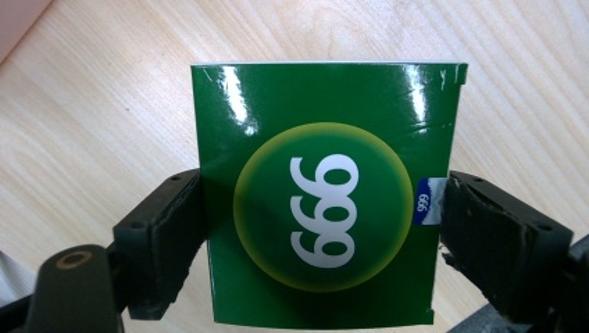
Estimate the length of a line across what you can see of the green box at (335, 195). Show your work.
Actual span ≈ 7.1 cm
Opposite edges: (204, 195), (441, 195)
Span in pixels = 441 − 204 = 237 px
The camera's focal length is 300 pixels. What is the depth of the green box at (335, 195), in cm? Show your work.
Depth = focal length × actual span / span in pixels = 300 × 7.1 / 237 = 9.0 cm
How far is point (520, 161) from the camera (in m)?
0.194
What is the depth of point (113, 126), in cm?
18.5
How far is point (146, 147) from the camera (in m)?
0.188
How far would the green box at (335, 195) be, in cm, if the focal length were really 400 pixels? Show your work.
Depth = focal length × actual span / span in pixels = 400 × 7.1 / 237 = 12.0 cm
